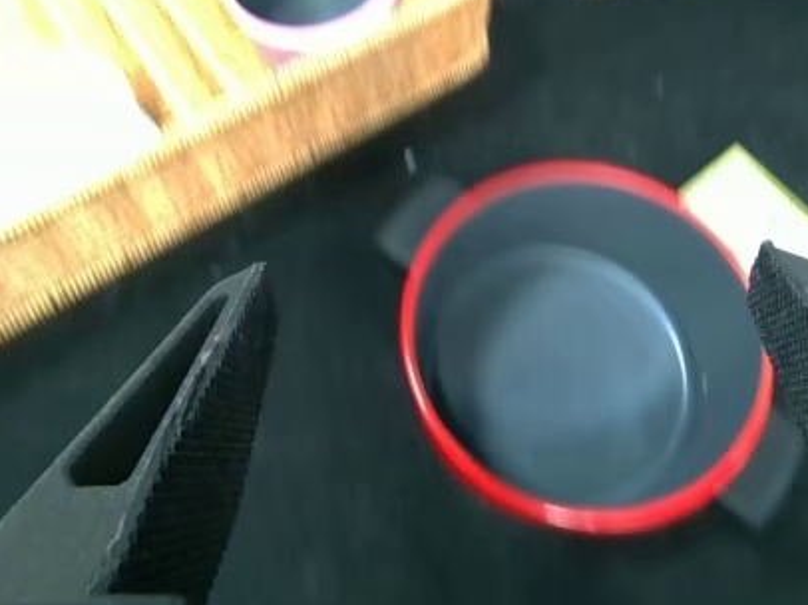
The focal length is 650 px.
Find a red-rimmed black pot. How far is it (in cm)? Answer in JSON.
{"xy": [586, 363], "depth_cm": 31.2}
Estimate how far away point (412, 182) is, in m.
0.34
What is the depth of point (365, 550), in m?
0.28
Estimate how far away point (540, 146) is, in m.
0.36
